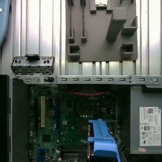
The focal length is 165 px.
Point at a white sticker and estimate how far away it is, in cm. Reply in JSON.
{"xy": [150, 124], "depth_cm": 32.5}
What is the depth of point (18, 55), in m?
0.48
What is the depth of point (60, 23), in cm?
48.7
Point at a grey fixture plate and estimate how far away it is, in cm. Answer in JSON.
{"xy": [102, 30], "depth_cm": 47.9}
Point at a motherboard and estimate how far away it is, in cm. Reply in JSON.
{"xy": [66, 122], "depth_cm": 46.5}
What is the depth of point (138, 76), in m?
0.31
